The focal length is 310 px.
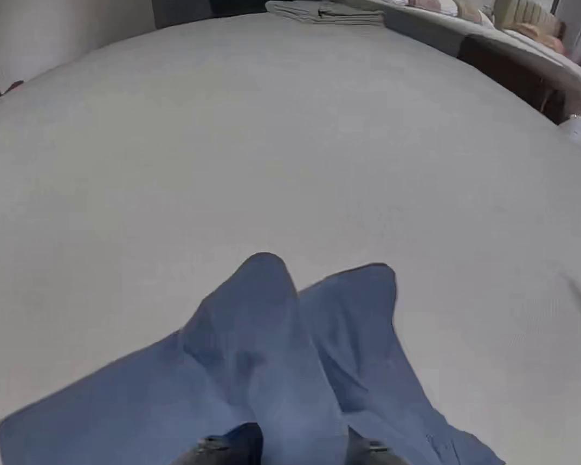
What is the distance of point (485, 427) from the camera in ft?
0.43

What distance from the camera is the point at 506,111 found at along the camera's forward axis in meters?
0.47

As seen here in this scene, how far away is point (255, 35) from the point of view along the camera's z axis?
0.69m

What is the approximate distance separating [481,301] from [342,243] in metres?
0.11

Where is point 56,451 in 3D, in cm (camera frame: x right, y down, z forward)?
(-13.7, 11.4, 11.0)

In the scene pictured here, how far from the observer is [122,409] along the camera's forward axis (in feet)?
0.43

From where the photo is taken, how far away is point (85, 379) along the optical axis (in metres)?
0.15

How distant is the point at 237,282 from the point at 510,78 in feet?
5.91

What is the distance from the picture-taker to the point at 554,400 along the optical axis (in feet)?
0.45

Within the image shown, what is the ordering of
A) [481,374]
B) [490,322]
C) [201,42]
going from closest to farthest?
[481,374] < [490,322] < [201,42]

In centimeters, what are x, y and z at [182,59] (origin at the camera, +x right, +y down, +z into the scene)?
(-21.8, -36.7, 56.2)

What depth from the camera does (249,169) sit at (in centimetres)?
28.1

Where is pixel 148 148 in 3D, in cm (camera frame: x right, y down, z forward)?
(-15.4, -9.9, 31.6)

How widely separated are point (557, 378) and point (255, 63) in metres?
0.60

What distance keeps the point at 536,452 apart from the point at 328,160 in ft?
0.96

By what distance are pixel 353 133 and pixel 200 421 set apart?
0.31 metres

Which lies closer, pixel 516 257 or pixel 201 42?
pixel 516 257

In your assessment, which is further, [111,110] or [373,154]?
[111,110]

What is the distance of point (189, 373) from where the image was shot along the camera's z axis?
146 millimetres

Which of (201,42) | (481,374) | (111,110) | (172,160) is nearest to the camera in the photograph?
(481,374)

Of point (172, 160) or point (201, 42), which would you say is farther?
point (201, 42)

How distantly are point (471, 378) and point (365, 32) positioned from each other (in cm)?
93.1

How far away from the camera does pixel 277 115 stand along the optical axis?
35.8 centimetres
